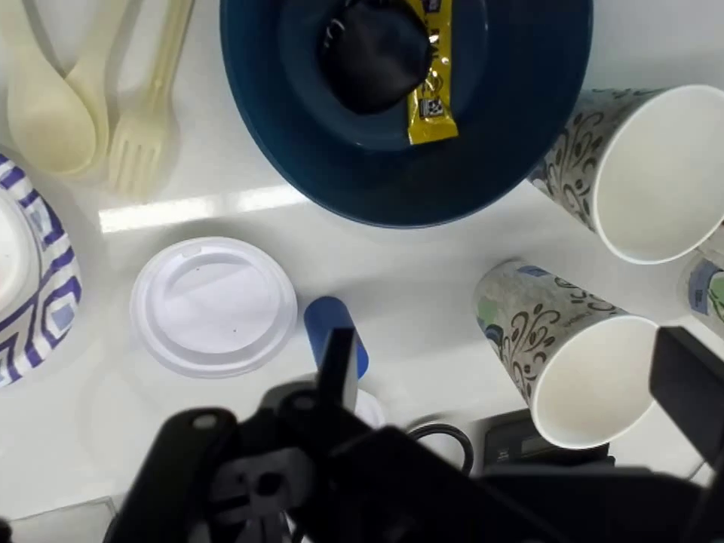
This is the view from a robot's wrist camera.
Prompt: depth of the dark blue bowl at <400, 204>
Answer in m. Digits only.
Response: 0.295

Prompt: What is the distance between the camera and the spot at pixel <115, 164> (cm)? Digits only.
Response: 29.9

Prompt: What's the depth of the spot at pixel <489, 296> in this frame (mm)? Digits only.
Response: 364

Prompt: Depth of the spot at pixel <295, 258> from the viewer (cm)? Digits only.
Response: 34.8

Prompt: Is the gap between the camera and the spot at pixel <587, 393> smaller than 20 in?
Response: Yep

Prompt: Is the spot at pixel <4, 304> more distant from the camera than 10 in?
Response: Yep

